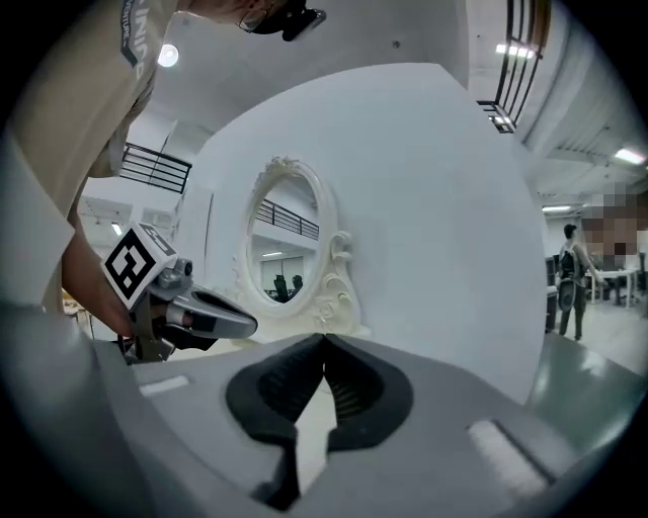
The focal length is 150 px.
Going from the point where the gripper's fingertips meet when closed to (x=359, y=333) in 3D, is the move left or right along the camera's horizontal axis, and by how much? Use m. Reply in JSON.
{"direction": "right", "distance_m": 0.108}

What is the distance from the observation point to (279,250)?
0.674m

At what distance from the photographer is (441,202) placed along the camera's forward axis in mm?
368

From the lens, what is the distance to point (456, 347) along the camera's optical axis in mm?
307

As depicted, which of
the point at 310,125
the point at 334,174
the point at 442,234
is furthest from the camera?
the point at 310,125

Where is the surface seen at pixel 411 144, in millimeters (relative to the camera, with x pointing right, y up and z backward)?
(297, 395, -415)

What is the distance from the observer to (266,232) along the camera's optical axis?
2.410ft

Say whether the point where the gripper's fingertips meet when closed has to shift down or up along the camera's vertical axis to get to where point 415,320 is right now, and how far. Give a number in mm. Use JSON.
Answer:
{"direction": "down", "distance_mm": 121}

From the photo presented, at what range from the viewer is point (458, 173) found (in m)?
0.341

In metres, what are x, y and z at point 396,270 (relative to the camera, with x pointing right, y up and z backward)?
(0.207, -0.036, -0.422)

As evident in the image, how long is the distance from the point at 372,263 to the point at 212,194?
1631 mm

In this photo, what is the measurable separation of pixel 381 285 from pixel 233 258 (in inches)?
28.95

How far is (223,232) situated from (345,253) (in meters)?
1.002

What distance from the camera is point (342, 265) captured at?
0.472m

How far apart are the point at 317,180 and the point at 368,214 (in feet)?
0.750

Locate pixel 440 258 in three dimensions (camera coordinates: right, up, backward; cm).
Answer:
(31.7, -0.1, -36.2)

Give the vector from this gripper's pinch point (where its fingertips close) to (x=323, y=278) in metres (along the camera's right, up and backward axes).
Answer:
(0.001, -0.013, -0.379)

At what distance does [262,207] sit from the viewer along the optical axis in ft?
2.516

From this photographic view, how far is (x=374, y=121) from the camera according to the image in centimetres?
48.6

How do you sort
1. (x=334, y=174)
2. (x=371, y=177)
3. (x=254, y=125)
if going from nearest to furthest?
(x=371, y=177), (x=334, y=174), (x=254, y=125)

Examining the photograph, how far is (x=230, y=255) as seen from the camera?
35.78 inches

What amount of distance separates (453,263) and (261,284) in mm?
755

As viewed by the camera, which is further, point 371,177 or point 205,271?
point 205,271

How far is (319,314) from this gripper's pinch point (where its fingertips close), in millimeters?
385

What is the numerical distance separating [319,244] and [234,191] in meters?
0.951

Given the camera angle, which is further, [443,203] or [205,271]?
[205,271]
